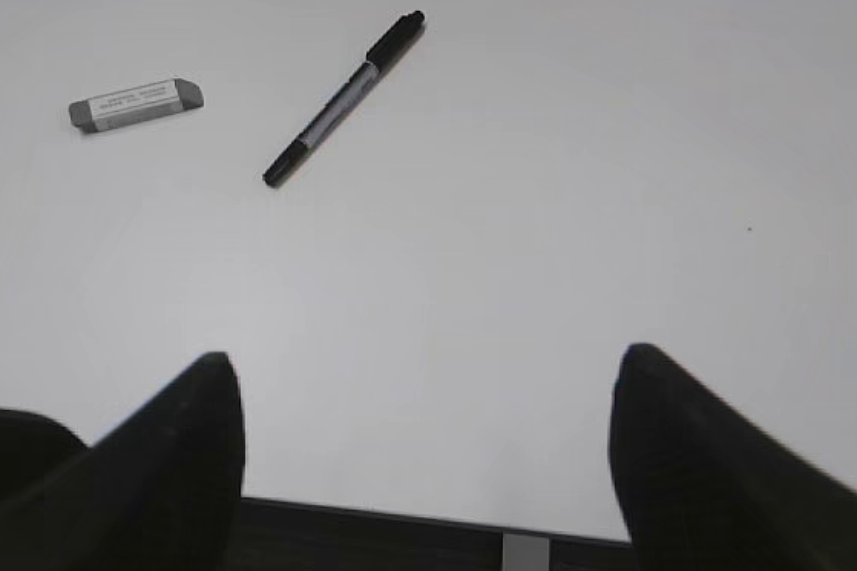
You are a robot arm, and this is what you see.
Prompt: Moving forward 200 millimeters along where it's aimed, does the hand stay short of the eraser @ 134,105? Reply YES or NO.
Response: YES.

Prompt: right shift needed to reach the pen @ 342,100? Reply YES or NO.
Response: NO.

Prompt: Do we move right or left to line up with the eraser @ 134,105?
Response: Left.

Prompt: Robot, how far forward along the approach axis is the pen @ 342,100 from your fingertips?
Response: Approximately 29.7 centimeters.

